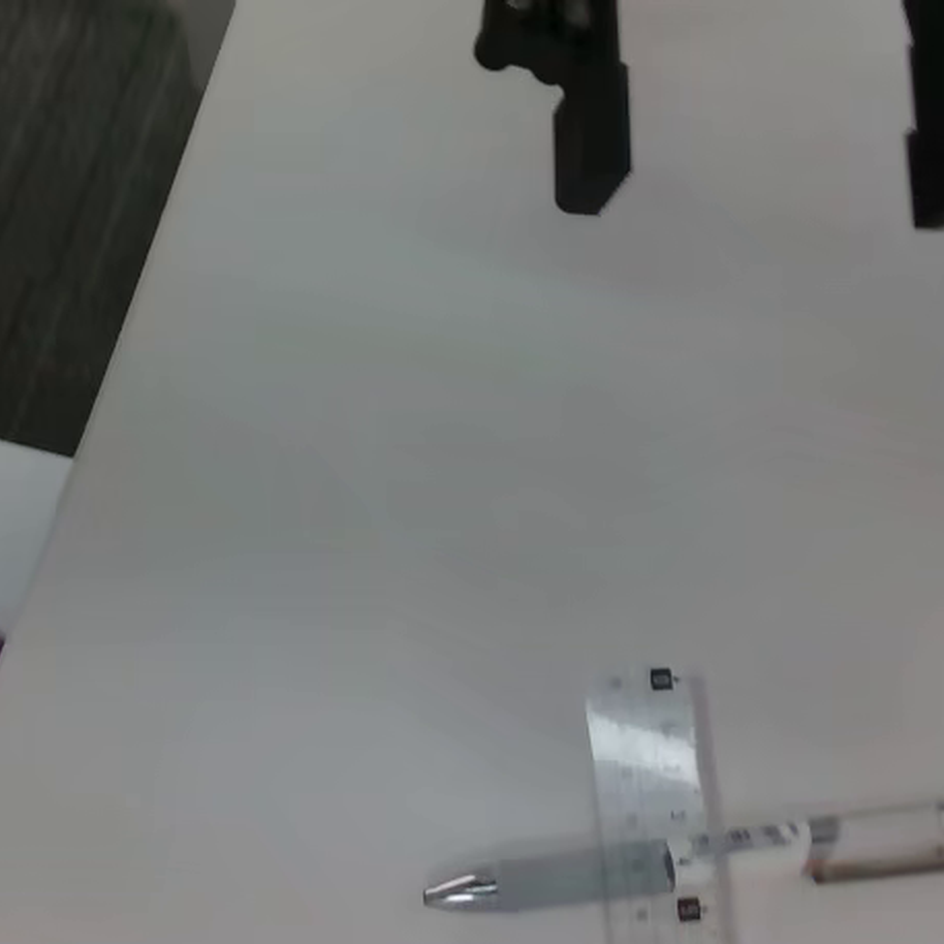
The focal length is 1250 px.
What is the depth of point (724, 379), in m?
0.336
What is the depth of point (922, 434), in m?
0.333
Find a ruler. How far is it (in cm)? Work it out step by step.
Position in the image: (668, 940)
Edges: (602, 837), (722, 827)
Size in the image = sqrt((722 - 602)^2 + (837 - 827)^2) = 120 px
Actual size ≈ 2.7 cm
Depth = focal length * actual size / size in the image = 1250 * 2.7 / 120 = 28.1 cm
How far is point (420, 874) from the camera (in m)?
0.283
